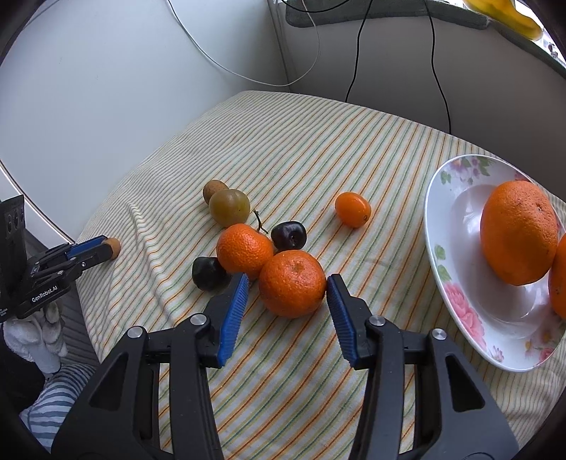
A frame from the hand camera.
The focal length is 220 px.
Which is farther out, the floral plate @ [445, 226] or the brown fruit @ [212, 188]?
Answer: brown fruit
Depth-wise, the tangerine @ [293, 282] or the green-yellow plum @ [229, 207]: which comes first?
Answer: tangerine
How far away does the kumquat @ [353, 209] sit from the point where this was shot in metres? No need to be exact.
Answer: 0.15
How far does the camera sit from the spot at pixel [358, 202] in metres? No need to be exact.
Answer: 0.15
please estimate depth for the spot at pixel [267, 90]
Report lengths in metres. No need to be exact.
Answer: 0.46
The spot at pixel [434, 190] — depth in metres? No need to be exact.
Answer: 0.12
Report the depth value at the spot at pixel [372, 120]. Report lengths in metres. No need to be exact.
Answer: 0.24
